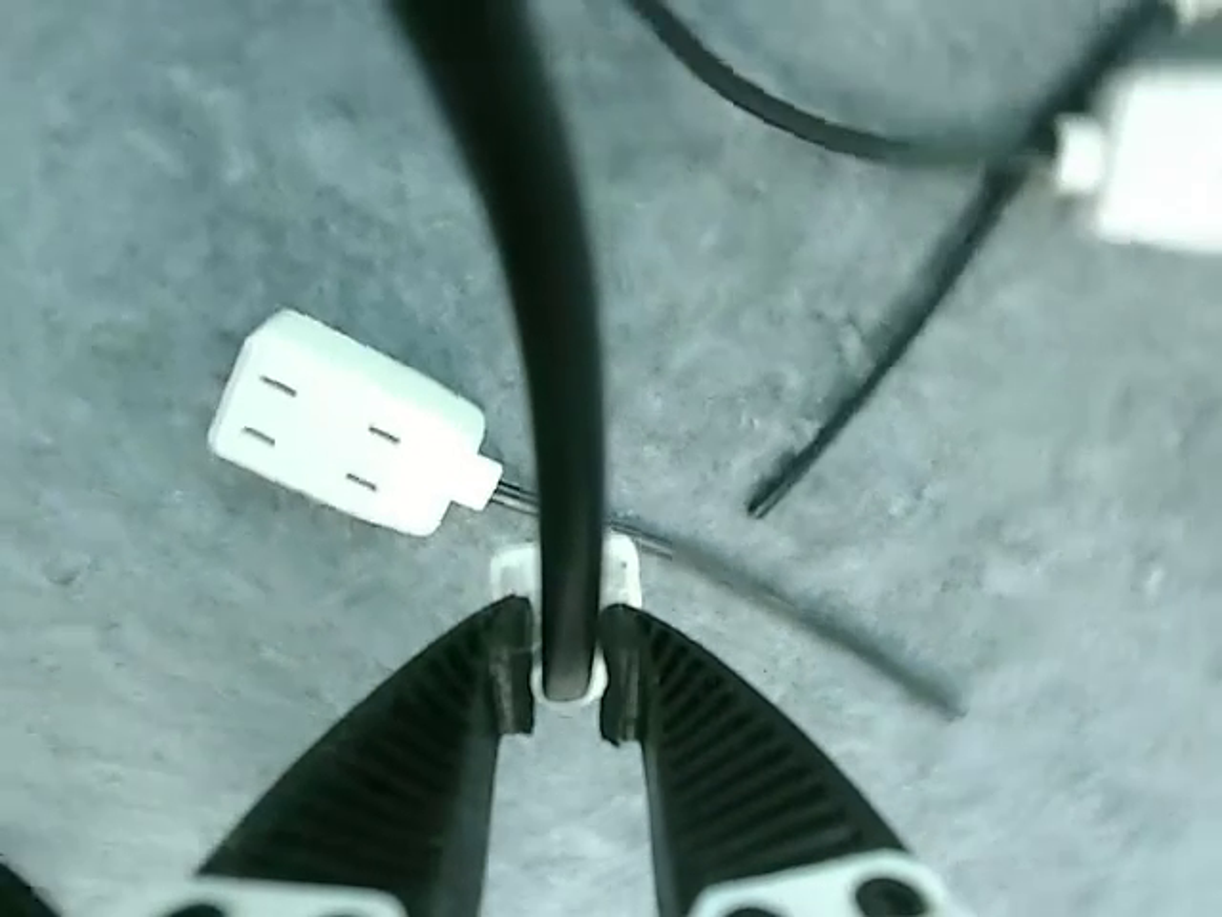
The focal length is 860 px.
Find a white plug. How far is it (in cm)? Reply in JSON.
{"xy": [329, 419], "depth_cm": 16.9}
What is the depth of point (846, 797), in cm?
8.8
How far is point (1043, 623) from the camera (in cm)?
21.5
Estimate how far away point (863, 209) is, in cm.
17.6
